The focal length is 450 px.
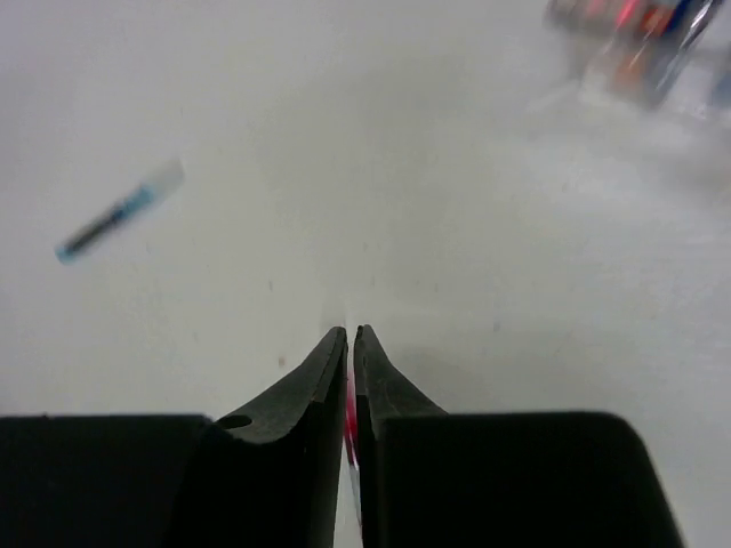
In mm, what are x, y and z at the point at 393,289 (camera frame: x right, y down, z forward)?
(14, 6, 238)

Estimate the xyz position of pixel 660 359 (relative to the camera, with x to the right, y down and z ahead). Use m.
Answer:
(0.124, 0.035, 0.189)

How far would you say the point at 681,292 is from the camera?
0.604 feet

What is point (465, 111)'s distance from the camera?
0.709 feet

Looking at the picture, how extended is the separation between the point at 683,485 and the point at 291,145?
0.251 m

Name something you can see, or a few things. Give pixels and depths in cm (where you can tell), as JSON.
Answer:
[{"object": "blue pen", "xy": [118, 214], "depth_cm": 32.5}, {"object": "thin red pen", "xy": [351, 417]}]

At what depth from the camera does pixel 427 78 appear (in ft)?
0.731

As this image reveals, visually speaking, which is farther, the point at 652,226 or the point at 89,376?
the point at 89,376

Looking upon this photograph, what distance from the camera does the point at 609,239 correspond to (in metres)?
0.194

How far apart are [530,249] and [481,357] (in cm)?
5.7

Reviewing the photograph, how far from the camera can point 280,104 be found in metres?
0.260

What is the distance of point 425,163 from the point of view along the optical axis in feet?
0.742

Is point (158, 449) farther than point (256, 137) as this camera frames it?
No

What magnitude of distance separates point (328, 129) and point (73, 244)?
23.8 cm

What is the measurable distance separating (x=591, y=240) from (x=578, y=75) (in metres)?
0.072

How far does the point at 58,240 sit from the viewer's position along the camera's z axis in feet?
1.173

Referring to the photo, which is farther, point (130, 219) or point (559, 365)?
point (130, 219)

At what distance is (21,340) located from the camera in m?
0.391
